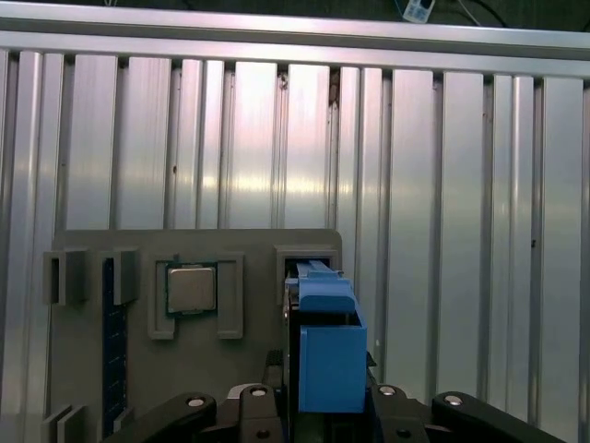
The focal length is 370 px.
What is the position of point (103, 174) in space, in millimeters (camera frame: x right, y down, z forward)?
(-141, -38, 270)

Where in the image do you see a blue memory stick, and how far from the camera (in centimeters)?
(113,342), 24.1 centimeters

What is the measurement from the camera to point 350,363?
11.2 centimetres

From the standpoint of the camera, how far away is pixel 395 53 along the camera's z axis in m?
0.280

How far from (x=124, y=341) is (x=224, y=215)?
113mm

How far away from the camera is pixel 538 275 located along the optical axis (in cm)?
28.1

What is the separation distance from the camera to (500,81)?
0.927 ft

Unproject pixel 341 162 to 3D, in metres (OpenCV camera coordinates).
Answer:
(0.037, -0.047, 0.277)

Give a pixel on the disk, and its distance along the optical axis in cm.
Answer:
(327, 354), 11.2 cm

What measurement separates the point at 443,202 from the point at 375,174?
5.7 cm

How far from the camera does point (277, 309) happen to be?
260mm

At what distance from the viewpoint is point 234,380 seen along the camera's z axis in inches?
10.22

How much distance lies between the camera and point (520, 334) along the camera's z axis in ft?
0.911

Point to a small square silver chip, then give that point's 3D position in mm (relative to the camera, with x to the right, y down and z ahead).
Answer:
[191, 289], at (-70, 44, 253)

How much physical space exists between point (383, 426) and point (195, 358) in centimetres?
19.6

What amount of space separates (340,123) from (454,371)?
0.207 m

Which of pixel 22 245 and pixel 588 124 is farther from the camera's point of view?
pixel 588 124

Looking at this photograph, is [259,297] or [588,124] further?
[588,124]

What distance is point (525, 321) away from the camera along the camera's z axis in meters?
0.278
